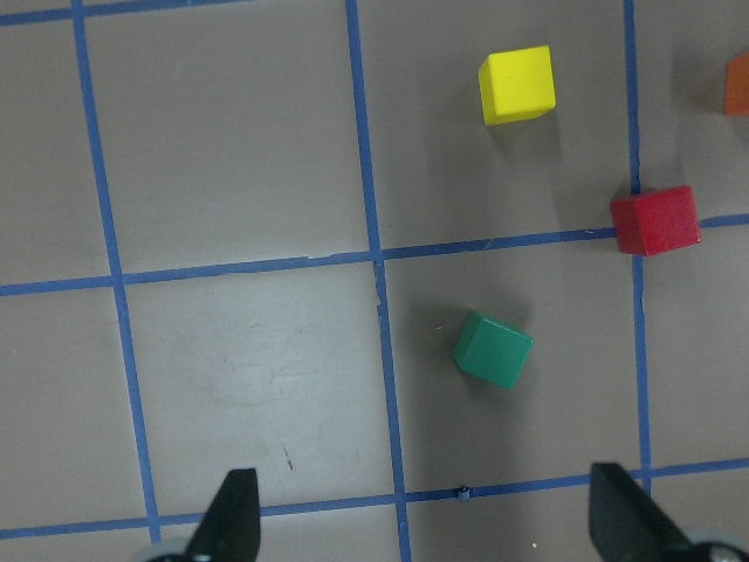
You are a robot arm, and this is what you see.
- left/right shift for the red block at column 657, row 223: 8.7 in to the right
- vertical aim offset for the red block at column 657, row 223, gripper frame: 3.0 in up
